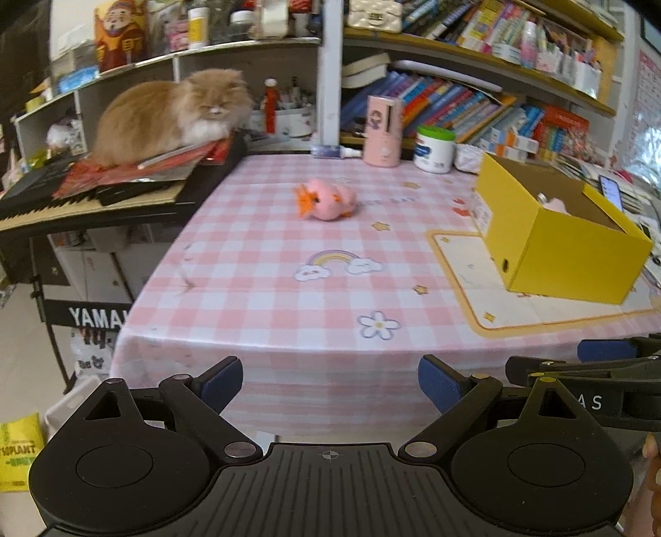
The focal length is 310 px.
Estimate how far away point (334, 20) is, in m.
0.50
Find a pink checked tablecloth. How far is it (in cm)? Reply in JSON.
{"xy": [264, 264], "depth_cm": 35.9}
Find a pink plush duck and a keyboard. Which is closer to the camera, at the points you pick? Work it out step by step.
Pink plush duck: pixel (329, 201), depth ≈ 41.4 cm
Keyboard: pixel (84, 198), depth ≈ 50.5 cm
Depths: 41.4 < 50.5
Answer: pink plush duck
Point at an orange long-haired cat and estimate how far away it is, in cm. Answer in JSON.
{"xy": [166, 113], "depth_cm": 52.3}
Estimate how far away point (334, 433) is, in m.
0.32
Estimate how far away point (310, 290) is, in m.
0.33
